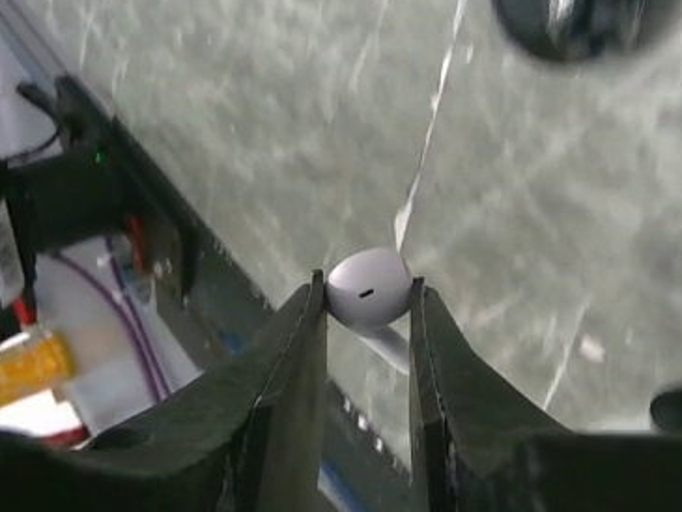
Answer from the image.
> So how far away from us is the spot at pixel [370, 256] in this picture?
approximately 14.1 cm
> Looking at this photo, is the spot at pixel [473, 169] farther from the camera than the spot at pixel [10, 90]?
no
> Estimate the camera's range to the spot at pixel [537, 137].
approximately 20.8 cm
